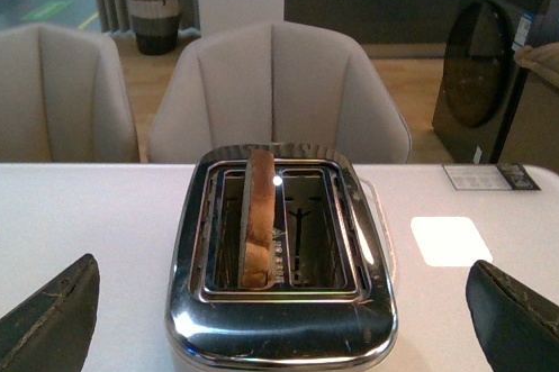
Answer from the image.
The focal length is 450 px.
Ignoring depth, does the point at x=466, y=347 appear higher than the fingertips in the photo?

No.

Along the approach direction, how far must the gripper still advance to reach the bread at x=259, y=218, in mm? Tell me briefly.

Looking down the gripper's axis, the fingertips are behind the bread at x=259, y=218 by 177 mm.

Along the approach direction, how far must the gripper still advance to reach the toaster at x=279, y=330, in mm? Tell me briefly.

Looking down the gripper's axis, the fingertips are behind the toaster at x=279, y=330 by 111 mm.

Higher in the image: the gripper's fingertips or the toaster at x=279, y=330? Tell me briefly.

The gripper's fingertips are higher in the image.

